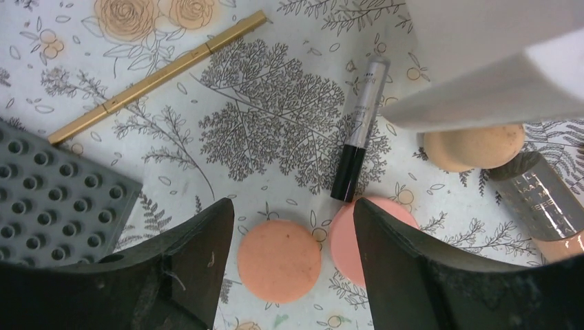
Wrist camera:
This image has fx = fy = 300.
If this photo were flipped top-to-bottom, would the matte salmon-pink round disc at pixel (x=278, y=254) appear to the right or left of the grey studded baseplate at pixel (x=67, y=199)?
right
To touch the matte salmon-pink round disc at pixel (x=278, y=254) and then the grey studded baseplate at pixel (x=67, y=199), should the gripper travel to the right or left?
left
